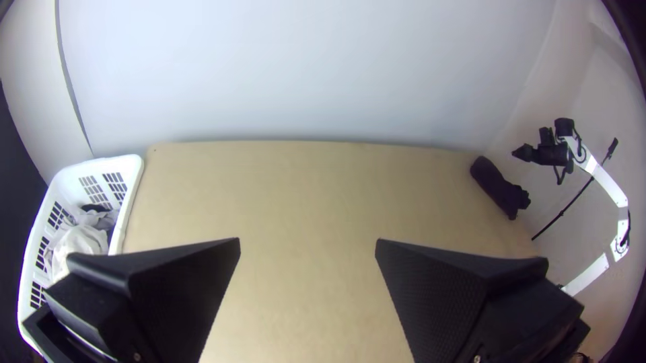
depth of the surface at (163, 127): 61.5 centimetres.
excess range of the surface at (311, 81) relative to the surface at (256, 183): 9.4 centimetres.
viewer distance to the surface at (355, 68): 58.7 centimetres.
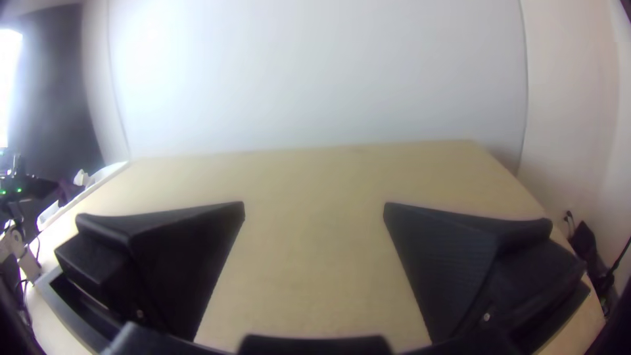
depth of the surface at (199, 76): 69.7 centimetres.
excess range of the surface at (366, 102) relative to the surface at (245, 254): 35.4 centimetres.
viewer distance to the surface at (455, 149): 44.8 centimetres.
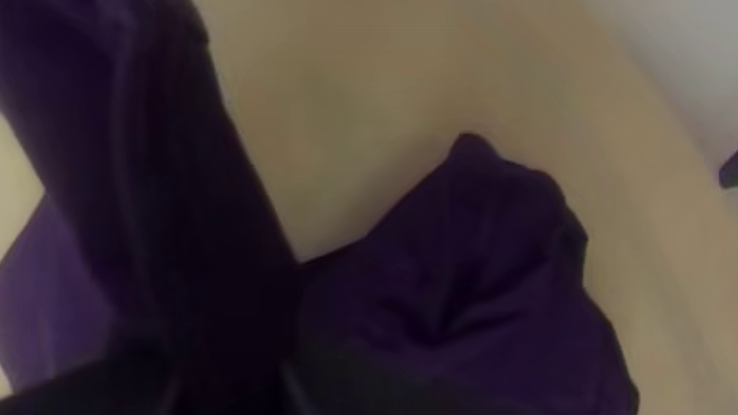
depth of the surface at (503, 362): 35.4 centimetres.
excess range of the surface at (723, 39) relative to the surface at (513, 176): 68.3 centimetres.
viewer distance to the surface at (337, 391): 7.2 centimetres.
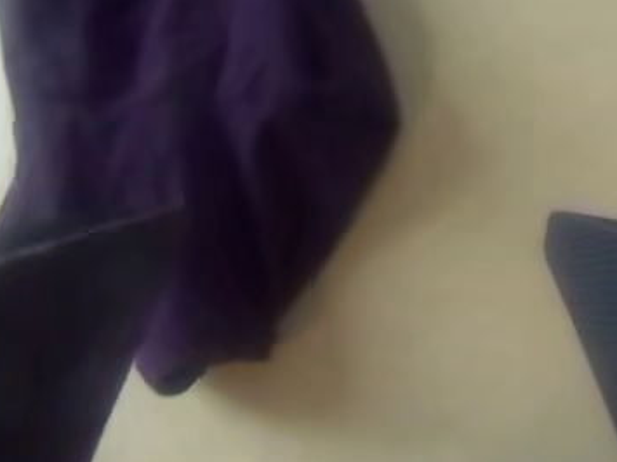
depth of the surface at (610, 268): 8.6 centimetres.
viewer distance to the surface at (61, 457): 7.9 centimetres.
